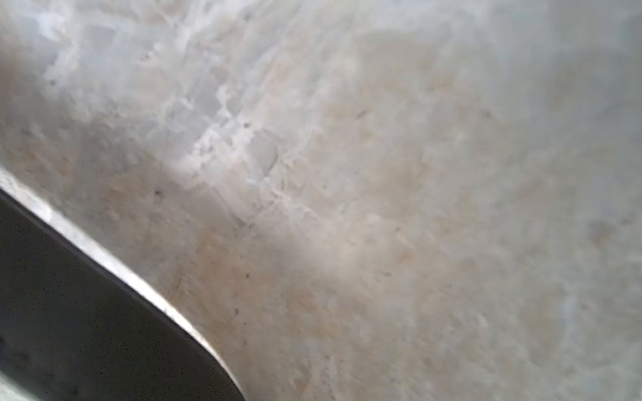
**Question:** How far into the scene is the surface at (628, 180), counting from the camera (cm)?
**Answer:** About 7.9 cm.

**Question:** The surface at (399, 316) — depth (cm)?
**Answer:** About 8.5 cm.

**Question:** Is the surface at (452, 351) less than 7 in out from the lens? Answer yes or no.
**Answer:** Yes.

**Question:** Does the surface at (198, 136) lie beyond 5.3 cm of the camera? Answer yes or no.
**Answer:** Yes.

